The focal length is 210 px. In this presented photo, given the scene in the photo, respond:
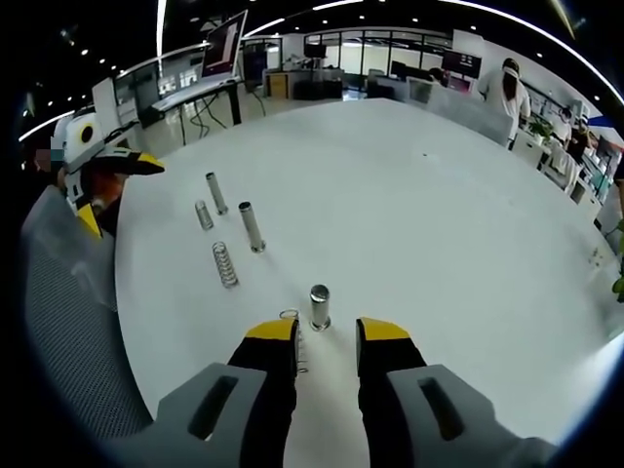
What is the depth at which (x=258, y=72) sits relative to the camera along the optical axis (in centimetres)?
386.2

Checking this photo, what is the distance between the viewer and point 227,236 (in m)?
0.227

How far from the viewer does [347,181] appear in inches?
12.07

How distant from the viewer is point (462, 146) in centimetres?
49.5

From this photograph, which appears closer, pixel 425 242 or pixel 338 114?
pixel 425 242

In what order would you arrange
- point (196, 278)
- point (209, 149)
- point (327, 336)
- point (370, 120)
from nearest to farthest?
point (327, 336), point (196, 278), point (209, 149), point (370, 120)

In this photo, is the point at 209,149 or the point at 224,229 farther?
the point at 209,149

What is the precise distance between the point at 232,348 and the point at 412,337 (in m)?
0.150

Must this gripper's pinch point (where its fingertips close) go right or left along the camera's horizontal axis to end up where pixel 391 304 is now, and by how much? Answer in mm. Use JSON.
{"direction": "right", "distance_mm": 60}

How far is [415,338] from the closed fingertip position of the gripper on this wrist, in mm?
84

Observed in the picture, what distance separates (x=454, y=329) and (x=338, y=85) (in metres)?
4.949

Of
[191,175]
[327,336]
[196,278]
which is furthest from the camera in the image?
[191,175]

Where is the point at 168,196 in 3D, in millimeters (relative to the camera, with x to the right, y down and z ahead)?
(-271, -61, 294)

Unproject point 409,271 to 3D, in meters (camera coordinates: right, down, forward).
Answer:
(0.092, 0.042, 0.193)

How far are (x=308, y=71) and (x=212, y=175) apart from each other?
15.748 ft

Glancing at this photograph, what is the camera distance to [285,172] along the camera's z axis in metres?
0.330

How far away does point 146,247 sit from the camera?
0.212 m

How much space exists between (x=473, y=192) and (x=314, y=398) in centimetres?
39.8

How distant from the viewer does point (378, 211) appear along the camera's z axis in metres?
0.258

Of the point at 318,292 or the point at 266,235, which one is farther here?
the point at 266,235

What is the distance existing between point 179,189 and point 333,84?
4.730m

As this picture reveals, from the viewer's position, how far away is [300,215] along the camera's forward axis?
0.251m

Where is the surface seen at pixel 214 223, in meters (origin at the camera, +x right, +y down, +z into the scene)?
(-0.135, -0.009, 0.243)

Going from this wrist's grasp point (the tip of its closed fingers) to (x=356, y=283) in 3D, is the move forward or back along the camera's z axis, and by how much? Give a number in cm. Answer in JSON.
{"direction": "forward", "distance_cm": 6.0}

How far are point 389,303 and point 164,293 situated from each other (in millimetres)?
229

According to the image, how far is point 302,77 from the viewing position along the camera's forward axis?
3631 millimetres

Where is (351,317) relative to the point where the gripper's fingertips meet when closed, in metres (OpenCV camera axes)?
(0.023, 0.011, 0.036)
